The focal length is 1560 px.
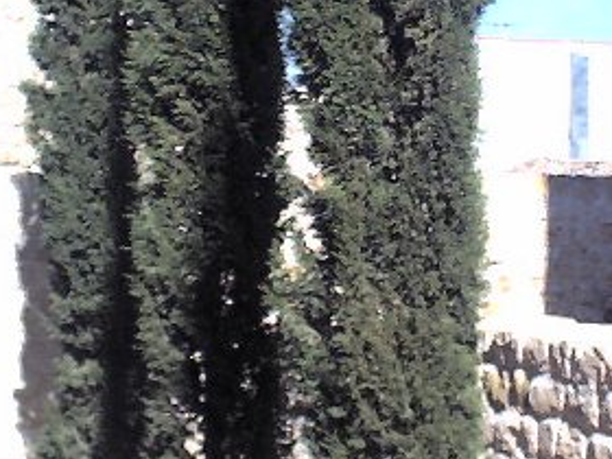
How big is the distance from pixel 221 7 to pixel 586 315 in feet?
16.9

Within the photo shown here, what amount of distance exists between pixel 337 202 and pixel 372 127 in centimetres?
33

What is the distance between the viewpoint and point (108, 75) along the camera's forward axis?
10.9 metres

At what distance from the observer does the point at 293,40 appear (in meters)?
6.58

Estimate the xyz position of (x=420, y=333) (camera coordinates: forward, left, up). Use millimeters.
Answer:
(6203, -456, -411)

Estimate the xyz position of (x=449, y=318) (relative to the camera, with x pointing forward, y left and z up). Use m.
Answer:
(6.22, -0.57, -0.35)

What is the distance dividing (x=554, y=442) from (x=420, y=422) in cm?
126

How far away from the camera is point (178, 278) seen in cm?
867

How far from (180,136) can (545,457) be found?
276 centimetres

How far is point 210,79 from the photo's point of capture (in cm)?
849

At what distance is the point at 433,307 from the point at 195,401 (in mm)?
2798

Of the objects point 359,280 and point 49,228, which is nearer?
point 359,280

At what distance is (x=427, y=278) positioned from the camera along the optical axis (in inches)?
245

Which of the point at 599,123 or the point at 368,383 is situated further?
the point at 599,123

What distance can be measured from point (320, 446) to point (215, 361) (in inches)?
85.0

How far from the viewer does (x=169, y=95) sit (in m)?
8.66

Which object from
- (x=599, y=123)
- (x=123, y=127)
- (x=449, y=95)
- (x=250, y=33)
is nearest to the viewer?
(x=449, y=95)

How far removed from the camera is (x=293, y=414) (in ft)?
23.9

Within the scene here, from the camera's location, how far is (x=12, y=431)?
11.6 m

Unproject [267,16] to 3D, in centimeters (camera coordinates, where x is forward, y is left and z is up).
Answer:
(852, 21, 117)

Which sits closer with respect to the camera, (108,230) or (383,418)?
(383,418)

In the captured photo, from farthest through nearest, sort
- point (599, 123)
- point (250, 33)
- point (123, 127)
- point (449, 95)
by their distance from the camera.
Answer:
point (599, 123)
point (123, 127)
point (250, 33)
point (449, 95)

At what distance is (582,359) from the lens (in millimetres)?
6918
